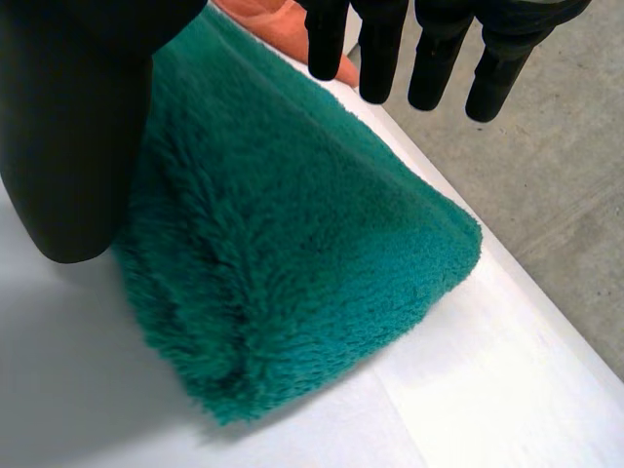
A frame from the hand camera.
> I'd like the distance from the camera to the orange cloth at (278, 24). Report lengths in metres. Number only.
0.461
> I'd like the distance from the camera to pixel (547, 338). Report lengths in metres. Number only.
0.380
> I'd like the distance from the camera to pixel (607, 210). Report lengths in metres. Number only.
0.548
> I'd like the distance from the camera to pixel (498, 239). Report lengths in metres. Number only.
0.641
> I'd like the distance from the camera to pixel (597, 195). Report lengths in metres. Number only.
0.558
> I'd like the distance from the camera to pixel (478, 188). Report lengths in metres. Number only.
0.670
